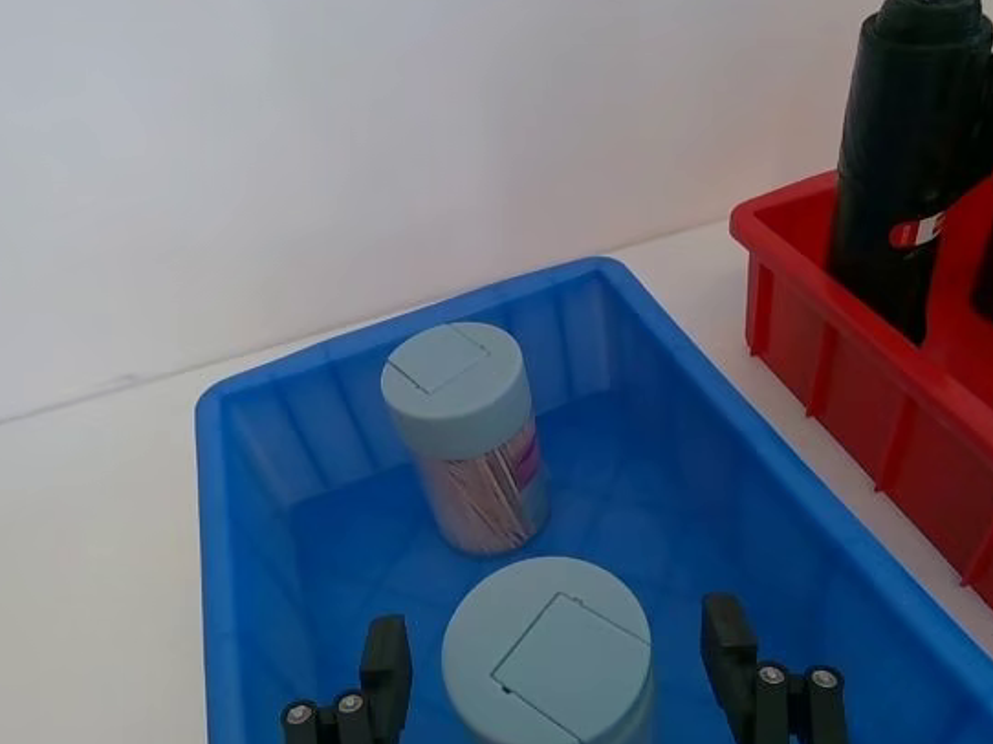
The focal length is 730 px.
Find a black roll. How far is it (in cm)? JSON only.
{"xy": [931, 99], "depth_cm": 21.9}
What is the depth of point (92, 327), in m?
0.37
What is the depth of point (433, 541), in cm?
28.9
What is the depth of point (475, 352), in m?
0.24
